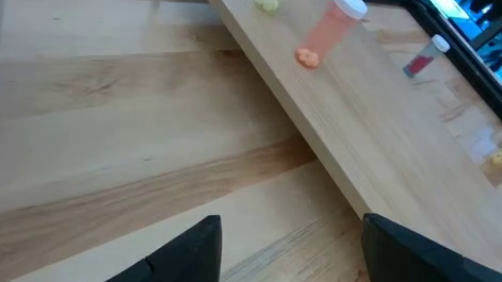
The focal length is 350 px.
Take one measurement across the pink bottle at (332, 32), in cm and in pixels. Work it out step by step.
Real size ≈ 2.3 cm
Edge pixels: (319, 21), (341, 40)
Apparent size = √((341 − 319)² + (40 − 21)²) = 29 px
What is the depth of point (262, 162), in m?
0.276
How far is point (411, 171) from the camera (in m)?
0.288
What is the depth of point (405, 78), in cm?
38.0
